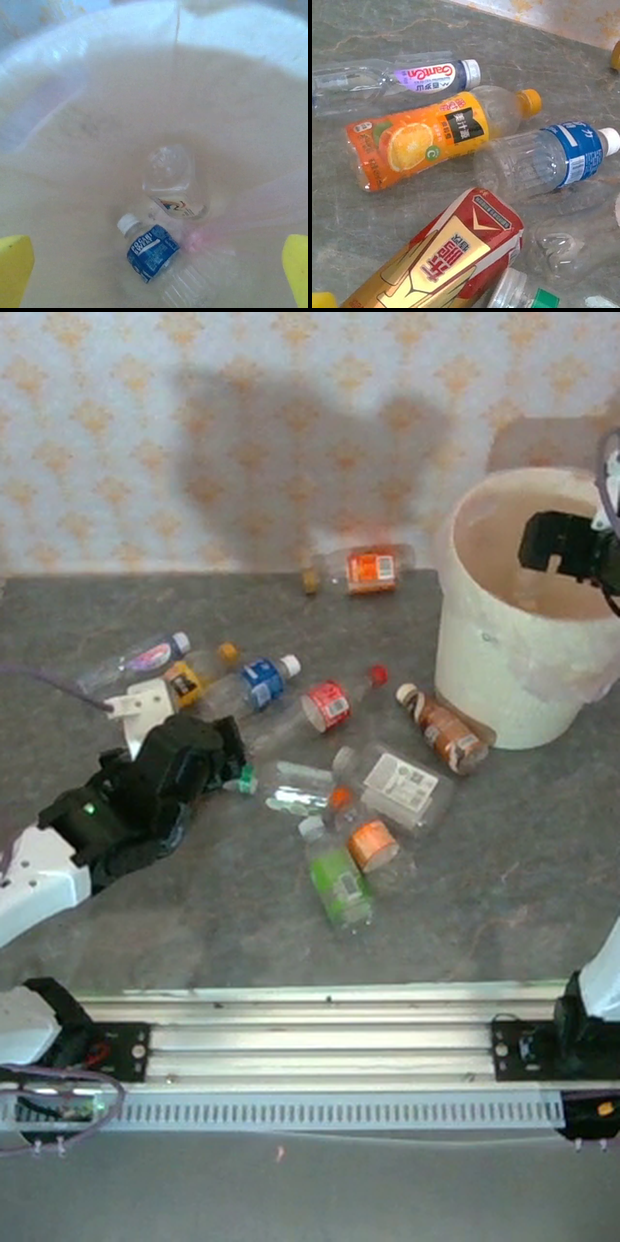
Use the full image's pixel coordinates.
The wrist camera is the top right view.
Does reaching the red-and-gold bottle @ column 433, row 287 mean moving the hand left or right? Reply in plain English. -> Measured against the claw, the red-and-gold bottle @ column 433, row 287 lies left.
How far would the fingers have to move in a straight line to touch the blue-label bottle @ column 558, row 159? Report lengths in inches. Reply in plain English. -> The straight-line distance between the gripper tips and the blue-label bottle @ column 558, row 159 is 9.1 inches.
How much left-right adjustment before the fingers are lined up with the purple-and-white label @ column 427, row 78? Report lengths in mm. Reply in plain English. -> With respect to the gripper tips, the lateral displacement of the purple-and-white label @ column 427, row 78 is 79 millimeters left.
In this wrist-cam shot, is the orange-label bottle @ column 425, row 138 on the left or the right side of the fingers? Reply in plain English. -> The lateral correction needed for the orange-label bottle @ column 425, row 138 is to the left.
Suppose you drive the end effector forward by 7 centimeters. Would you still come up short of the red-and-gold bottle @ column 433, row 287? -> yep
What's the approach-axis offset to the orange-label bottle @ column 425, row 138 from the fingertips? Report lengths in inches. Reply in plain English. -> The along-axis distance from the fingertips to the orange-label bottle @ column 425, row 138 works out to 8.4 inches.
